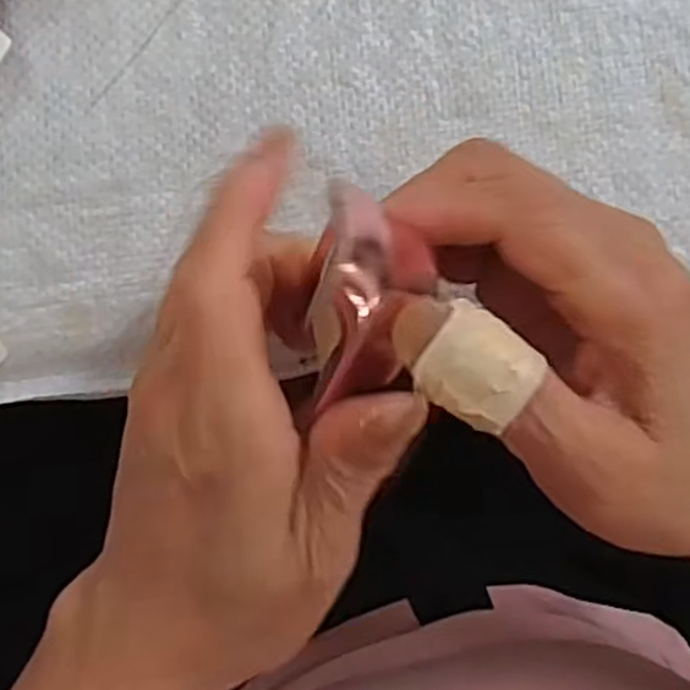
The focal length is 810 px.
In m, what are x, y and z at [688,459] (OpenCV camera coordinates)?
(0.074, 0.023, 0.188)

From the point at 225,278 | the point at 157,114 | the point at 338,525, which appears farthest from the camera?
the point at 157,114

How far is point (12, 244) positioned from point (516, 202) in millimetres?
161

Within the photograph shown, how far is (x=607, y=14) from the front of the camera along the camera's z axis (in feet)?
0.881

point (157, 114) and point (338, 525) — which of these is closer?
point (338, 525)

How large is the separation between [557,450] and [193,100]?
6.18 inches

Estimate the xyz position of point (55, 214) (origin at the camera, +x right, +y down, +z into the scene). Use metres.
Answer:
(-0.094, -0.043, 0.250)

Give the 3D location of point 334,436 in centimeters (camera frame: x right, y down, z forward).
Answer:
(-0.3, 1.9, 18.5)

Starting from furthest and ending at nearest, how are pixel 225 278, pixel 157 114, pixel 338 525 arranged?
pixel 157 114 → pixel 338 525 → pixel 225 278

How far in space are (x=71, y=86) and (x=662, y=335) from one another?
19.0 cm

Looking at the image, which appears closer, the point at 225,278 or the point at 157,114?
the point at 225,278

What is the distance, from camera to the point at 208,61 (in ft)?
0.830

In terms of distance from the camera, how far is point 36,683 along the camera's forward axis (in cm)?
23.2

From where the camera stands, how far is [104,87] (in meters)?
0.249

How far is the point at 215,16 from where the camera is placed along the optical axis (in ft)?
0.827

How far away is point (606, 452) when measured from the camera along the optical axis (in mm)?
180

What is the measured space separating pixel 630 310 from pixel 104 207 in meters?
0.161

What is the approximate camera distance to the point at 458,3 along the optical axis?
0.860 ft

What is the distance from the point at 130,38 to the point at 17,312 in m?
0.097

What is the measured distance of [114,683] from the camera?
21.2 centimetres

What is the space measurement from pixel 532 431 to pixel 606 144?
13.7 centimetres

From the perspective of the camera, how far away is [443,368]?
0.172 metres
